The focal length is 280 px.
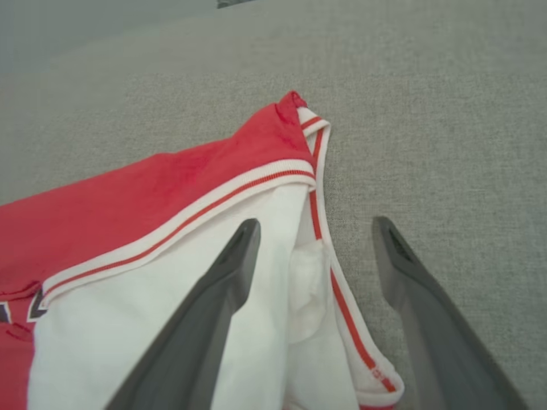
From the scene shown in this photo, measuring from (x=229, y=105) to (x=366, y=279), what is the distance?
156 millimetres

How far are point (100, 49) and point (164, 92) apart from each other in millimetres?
164

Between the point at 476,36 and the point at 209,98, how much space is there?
196 mm

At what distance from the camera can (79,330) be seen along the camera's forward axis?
16.8 cm

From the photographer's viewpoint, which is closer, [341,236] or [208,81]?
[341,236]

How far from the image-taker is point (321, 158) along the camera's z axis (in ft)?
0.540

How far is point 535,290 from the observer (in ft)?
0.348

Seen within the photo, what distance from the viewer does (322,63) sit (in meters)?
0.203

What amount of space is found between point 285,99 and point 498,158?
12.9cm

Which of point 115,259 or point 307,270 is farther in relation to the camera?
point 115,259

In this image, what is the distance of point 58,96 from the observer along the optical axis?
0.998ft

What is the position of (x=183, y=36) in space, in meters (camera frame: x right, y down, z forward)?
(-0.089, -0.168, 0.288)

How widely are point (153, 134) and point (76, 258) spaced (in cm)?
9.9

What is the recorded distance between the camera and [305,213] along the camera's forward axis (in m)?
0.151

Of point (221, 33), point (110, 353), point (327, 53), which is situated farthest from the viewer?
point (221, 33)

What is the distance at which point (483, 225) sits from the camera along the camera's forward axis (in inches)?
4.85

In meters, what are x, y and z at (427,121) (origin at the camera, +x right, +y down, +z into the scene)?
(0.090, -0.049, 0.156)

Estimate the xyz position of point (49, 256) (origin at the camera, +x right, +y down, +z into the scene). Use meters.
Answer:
(-0.151, 0.035, 0.203)

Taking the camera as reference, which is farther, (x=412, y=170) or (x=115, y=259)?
(x=115, y=259)

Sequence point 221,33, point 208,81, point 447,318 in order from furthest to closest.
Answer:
1. point 221,33
2. point 208,81
3. point 447,318

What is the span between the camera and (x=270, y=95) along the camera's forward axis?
0.203 metres

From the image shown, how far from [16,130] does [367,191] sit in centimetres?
35.0

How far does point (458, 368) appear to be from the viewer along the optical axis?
2.12 inches
